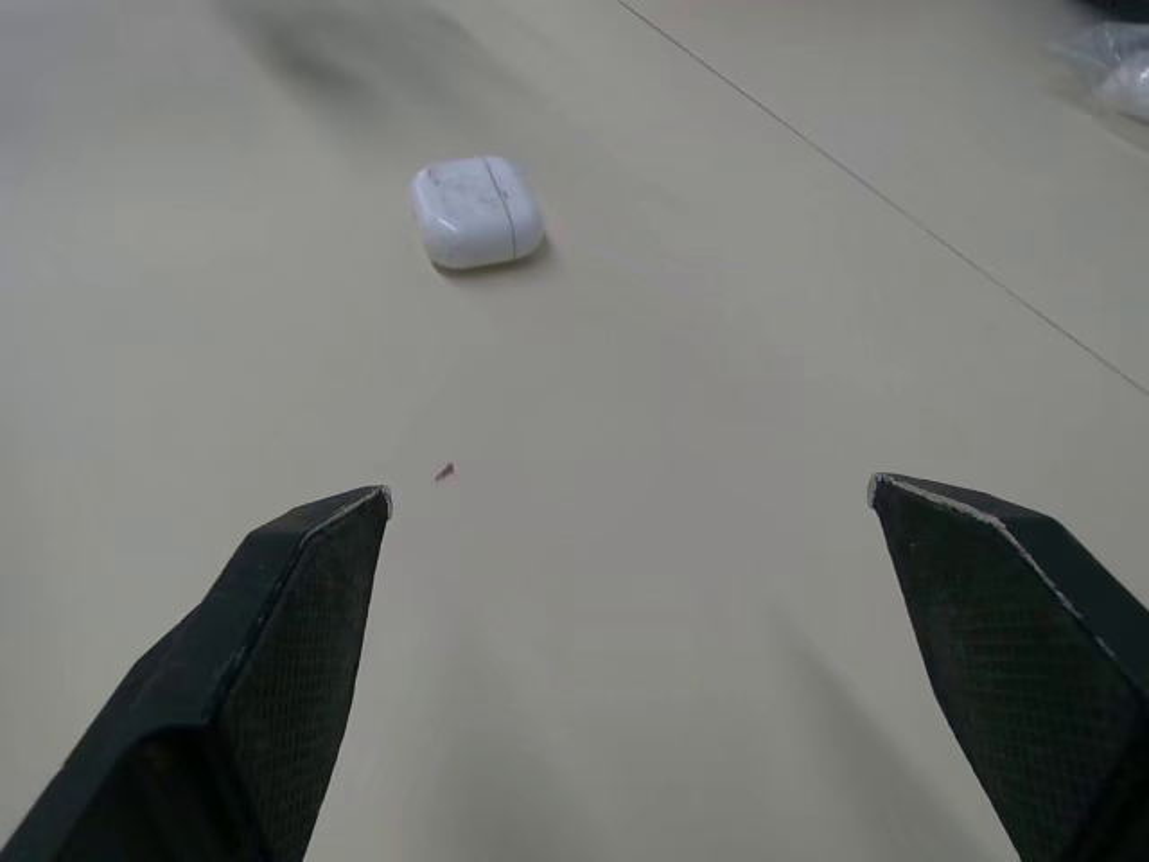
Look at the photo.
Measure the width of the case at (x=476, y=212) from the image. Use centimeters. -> Approx. 4.3 cm
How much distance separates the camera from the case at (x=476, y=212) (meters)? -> Approx. 0.245 m
